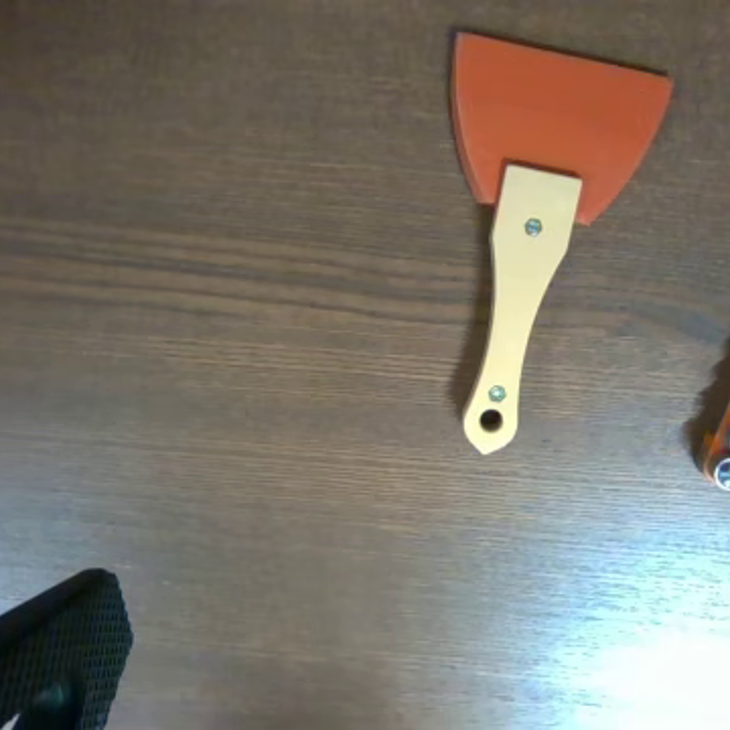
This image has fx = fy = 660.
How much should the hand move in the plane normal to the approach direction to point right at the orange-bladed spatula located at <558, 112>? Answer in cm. 5.4 centimeters to the right, 5.1 centimeters up.
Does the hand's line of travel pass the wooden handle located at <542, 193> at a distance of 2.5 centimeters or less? No.
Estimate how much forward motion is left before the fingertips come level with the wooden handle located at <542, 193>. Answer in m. 0.222 meters.
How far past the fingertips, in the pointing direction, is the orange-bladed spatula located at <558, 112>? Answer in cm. 24.0 centimeters.
